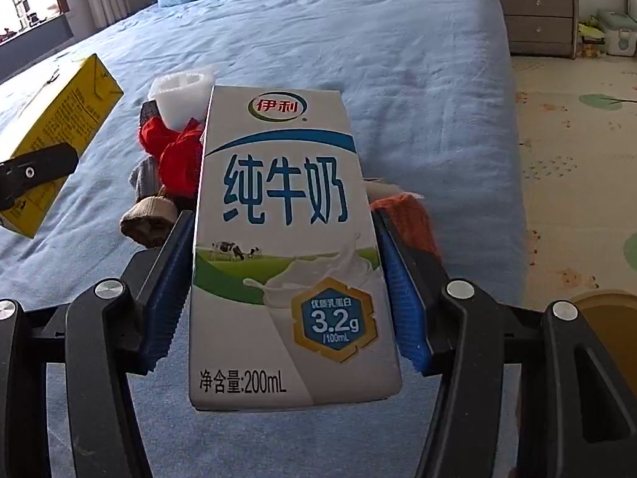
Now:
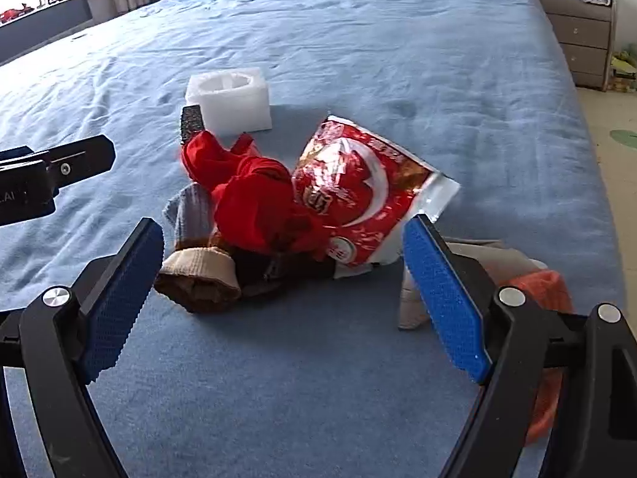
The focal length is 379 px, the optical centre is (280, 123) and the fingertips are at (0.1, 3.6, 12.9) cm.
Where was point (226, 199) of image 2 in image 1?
[174, 165]
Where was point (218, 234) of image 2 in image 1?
[165, 188]
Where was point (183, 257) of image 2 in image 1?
[140, 205]
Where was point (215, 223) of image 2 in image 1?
[163, 182]
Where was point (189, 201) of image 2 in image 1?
[146, 168]
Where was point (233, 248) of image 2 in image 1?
[178, 198]
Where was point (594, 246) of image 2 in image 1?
[487, 183]
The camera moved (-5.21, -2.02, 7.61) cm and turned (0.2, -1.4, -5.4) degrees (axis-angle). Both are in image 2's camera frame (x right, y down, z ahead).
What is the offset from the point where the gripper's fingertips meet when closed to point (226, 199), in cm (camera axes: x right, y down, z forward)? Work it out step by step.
Match in image 1: (174, 165)
Lens distortion: too large to triangulate
Estimated depth ~ 19.5 cm
Right of the camera = (x - centre x) * depth / focal length = (226 - 280) * 19.5 / 379 = -2.8 cm
Down from the camera = (y - centre y) * depth / focal length = (199 - 123) * 19.5 / 379 = 3.9 cm
Offset = (right, down, depth) - fingertips = (-2.8, 3.9, 19.5) - (0.1, 3.6, 12.9) = (-2.9, 0.3, 6.6) cm
Between the fingers? no
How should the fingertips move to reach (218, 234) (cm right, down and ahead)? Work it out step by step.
Match in image 1: (165, 188)
Lens distortion: small
With the camera's turn undone = (165, 188) rotated by (-0.2, 1.4, 5.4) degrees = (169, 178)
Parallax in y = 178 - 234 = -56 px
Pixels from centre = 178 - 123 = 55 px
Depth = (focal length * move down - pixels from centre * move ahead) / parallax = (379 * (-2.02) - 55 * 7.61) / (-56) = (-765.58 - 418.55) / (-56) = -1184.13 / (-56) = 21.1 cm
Right of the camera ~ -3.6 cm
Down from the camera ~ 6.4 cm
Offset = (right, down, depth) - fingertips = (-3.6, 6.4, 21.1) - (0.1, 3.6, 12.9) = (-3.7, 2.8, 8.2) cm
Between the fingers? no
